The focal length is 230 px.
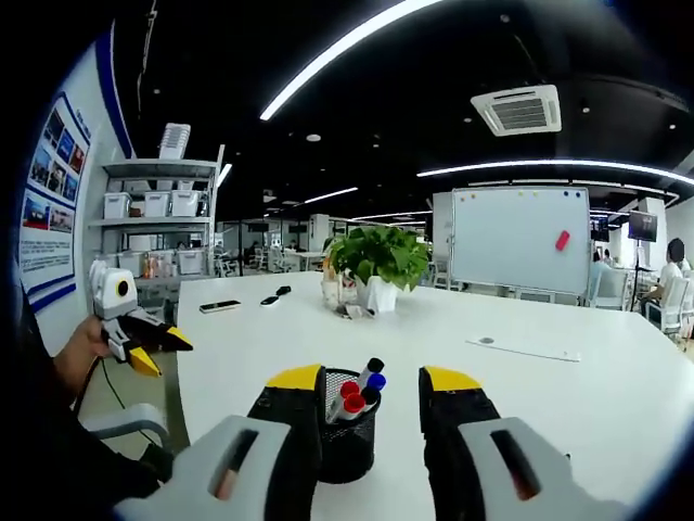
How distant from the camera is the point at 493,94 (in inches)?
57.08

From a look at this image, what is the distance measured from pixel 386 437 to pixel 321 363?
225 mm

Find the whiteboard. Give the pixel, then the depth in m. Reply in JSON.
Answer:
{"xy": [521, 241], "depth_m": 1.072}

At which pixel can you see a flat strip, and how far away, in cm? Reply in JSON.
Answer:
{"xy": [525, 347], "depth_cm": 41.8}

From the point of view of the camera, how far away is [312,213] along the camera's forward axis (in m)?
5.771

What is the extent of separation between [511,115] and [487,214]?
1.639 metres

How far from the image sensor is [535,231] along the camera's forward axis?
1003mm

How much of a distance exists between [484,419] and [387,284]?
27.80 inches

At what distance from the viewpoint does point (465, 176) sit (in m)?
4.296

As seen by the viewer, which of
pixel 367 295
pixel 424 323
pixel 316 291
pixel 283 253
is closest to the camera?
pixel 424 323

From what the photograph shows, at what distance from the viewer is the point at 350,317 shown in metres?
0.710

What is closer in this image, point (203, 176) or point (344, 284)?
point (344, 284)

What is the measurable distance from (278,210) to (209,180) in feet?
11.913

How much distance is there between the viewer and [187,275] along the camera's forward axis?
1.748 m

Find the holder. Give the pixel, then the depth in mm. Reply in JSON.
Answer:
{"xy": [347, 443], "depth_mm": 148}

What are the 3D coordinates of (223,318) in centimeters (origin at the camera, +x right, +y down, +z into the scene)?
(-45.1, 17.2, 62.4)

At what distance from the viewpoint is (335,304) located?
0.835 meters

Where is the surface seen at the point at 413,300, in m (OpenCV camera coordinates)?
(0.215, 0.150, 0.965)

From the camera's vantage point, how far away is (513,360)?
371mm

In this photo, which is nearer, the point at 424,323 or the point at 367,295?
the point at 424,323
